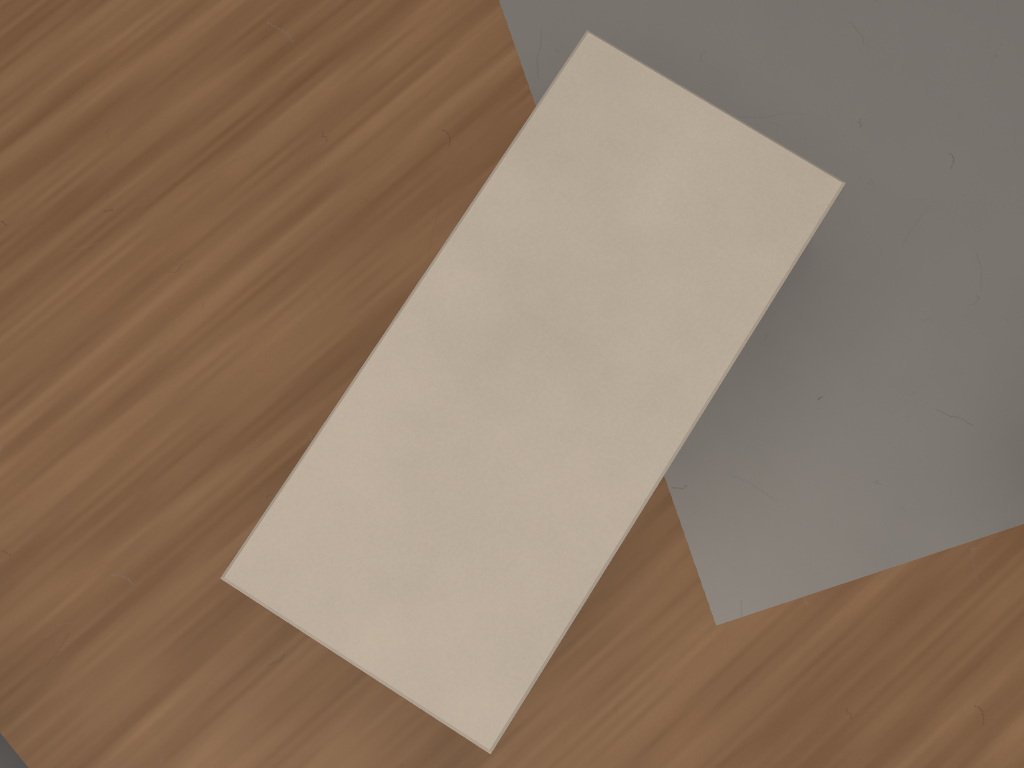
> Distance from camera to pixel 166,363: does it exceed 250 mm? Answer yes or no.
yes
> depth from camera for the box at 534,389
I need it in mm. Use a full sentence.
The box at 534,389 lies at roughly 433 mm from the camera.
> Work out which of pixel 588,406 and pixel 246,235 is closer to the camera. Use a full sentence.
Between pixel 588,406 and pixel 246,235, the lens is nearest to pixel 588,406.
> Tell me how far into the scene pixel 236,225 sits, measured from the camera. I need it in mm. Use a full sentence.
The range from the camera to pixel 236,225 is 498 mm.
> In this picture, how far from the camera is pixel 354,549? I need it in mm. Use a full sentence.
By my estimate, pixel 354,549 is 424 mm from the camera.
